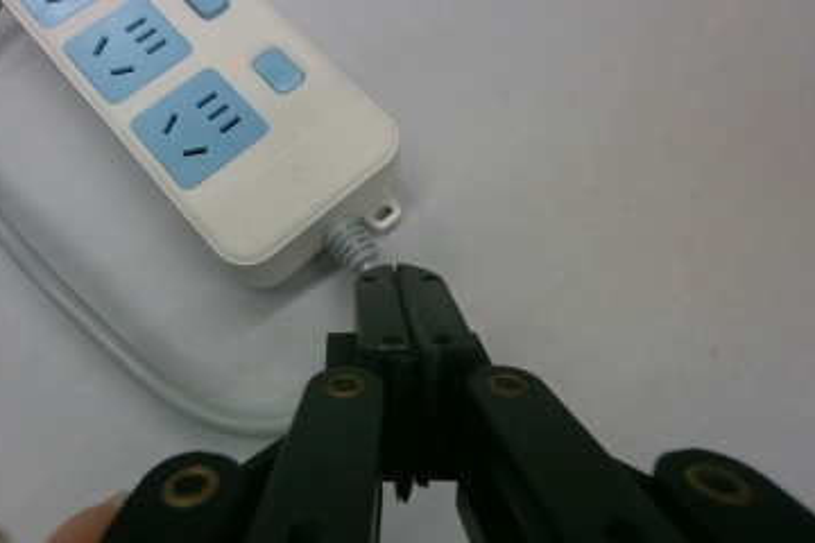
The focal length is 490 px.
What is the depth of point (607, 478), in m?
0.054
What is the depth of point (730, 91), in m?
0.193
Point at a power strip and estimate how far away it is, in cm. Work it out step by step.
Pixel: (261, 139)
Endpoints: (141, 161), (295, 30)
Apparent span = √((295 - 141)² + (161 - 30)²) = 202 px
Actual span ≈ 6.8 cm
Depth = focal length · actual span / apparent span = 490 · 6.8 / 202 = 16.5 cm
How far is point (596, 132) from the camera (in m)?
0.188
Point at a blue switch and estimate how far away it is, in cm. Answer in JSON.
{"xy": [272, 64], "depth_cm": 16.4}
